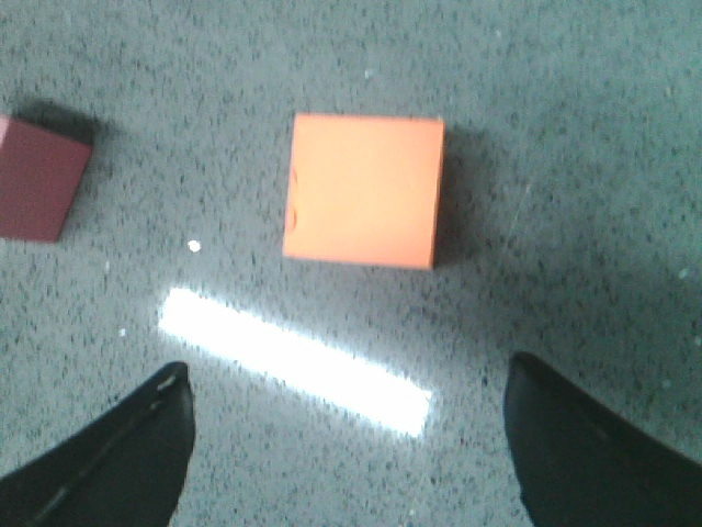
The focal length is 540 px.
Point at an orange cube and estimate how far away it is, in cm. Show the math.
Pixel: (364, 172)
Endpoints: (290, 182), (437, 195)
Size in pixels = √((437 - 290)² + (195 - 182)²) = 148 px
Real size ≈ 6.1 cm
Depth = focal length · real size / size in pixels = 540 · 6.1 / 148 = 22.3 cm
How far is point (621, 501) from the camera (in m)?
0.07
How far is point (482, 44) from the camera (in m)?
0.27
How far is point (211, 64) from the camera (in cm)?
29.6
